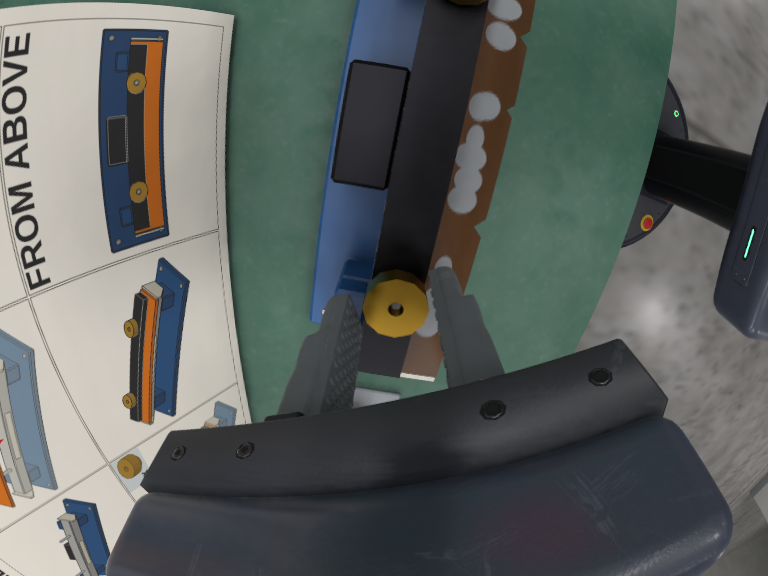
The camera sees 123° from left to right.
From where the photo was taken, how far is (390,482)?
52 millimetres

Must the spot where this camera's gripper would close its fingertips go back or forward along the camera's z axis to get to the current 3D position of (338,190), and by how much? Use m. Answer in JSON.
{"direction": "forward", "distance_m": 0.052}

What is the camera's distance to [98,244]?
0.485ft

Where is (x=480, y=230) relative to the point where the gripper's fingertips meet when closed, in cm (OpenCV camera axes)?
(5.9, -4.3, 7.0)

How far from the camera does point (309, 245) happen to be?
0.770ft

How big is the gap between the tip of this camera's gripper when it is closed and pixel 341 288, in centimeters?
4.3

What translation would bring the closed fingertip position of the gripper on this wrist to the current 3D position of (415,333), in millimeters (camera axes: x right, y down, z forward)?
(12, 18, 28)

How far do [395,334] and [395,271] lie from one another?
28 millimetres

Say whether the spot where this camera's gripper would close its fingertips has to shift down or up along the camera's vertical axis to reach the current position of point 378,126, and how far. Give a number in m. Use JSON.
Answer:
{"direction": "up", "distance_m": 0.079}

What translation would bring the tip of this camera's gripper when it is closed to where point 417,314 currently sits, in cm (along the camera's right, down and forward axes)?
(1.0, 0.6, -0.7)

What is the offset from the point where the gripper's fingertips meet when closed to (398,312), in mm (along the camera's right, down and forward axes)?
(2, 5, -3)

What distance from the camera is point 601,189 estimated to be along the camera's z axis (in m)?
0.207

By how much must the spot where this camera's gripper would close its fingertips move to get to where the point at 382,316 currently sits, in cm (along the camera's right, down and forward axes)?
(-0.5, 0.7, -0.6)

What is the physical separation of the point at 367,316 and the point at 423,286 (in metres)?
0.027

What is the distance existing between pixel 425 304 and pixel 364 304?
2.5cm

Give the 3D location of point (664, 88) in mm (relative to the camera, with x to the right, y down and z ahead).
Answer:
(198, -141, 168)

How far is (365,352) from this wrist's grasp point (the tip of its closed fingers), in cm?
3.8

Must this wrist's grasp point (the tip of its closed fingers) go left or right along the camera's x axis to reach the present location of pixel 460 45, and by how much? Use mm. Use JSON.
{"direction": "right", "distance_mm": 25}

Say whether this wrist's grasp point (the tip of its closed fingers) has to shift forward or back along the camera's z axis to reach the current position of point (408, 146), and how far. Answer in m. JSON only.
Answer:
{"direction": "back", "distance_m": 0.022}

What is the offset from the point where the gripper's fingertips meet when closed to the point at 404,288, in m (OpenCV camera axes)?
(0.004, -0.005, -0.012)
